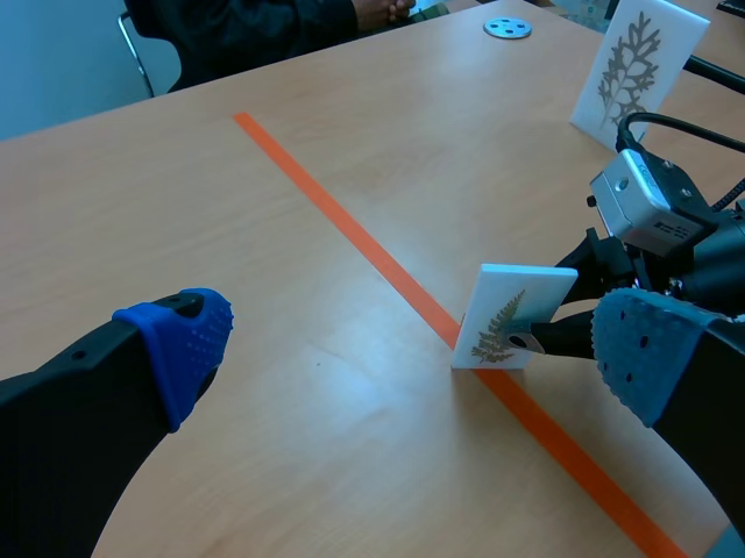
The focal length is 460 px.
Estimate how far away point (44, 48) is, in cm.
90.3
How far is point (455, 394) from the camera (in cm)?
32.2
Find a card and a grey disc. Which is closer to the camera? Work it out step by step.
Card: pixel (510, 293), depth ≈ 27.3 cm
Grey disc: pixel (505, 28), depth ≈ 68.8 cm
Comparison: 27.3 < 68.8
Closer: card
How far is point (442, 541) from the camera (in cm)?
26.5
